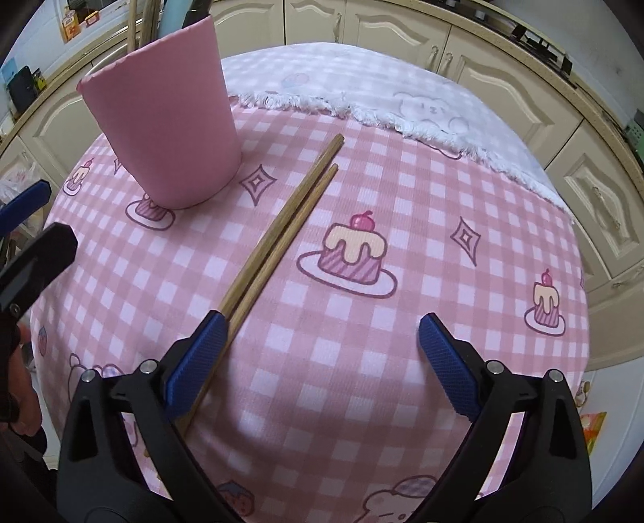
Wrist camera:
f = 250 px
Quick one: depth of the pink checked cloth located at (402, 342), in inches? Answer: ~4.6 in.
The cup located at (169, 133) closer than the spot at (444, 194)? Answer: Yes.
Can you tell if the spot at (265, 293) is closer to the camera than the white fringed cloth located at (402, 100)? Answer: Yes.
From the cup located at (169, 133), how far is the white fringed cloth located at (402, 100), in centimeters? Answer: ~21.0 cm.
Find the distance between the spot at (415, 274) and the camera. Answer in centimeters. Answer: ~13.4 cm.
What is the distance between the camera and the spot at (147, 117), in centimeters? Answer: ~8.3 cm.
